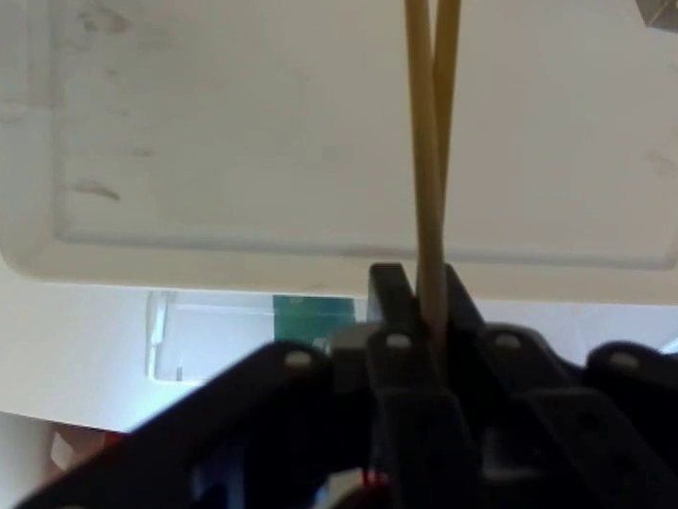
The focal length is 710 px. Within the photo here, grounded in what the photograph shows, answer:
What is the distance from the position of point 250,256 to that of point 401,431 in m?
0.21

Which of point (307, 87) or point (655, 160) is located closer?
point (307, 87)

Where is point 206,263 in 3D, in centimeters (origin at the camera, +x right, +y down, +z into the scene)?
(-5.7, 0.4, 30.1)

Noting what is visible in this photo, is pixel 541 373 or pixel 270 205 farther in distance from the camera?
pixel 270 205

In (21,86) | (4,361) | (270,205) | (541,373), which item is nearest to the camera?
(541,373)

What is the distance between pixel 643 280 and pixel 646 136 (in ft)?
0.24

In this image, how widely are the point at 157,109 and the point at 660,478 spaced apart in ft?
0.77

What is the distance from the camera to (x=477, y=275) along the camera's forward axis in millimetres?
346

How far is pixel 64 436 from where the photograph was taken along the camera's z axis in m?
3.02

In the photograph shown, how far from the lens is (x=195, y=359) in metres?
0.49

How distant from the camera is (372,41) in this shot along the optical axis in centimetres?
29.0

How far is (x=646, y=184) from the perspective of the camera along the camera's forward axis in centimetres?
34.0

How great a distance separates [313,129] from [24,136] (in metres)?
0.12

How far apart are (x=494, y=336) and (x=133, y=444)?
0.07m

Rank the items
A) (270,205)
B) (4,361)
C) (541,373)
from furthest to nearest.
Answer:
1. (4,361)
2. (270,205)
3. (541,373)

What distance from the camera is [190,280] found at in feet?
0.98

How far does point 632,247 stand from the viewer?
353 millimetres

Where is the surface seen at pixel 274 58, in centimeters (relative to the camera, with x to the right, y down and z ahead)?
(-2.6, -7.9, 28.3)

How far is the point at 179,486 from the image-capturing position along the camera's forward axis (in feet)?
0.30

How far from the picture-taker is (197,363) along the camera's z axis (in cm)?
49.1

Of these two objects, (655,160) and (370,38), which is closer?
(370,38)

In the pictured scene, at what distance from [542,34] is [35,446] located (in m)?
3.03

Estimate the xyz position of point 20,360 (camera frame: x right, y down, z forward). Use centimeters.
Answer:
(-32.3, 10.8, 69.9)
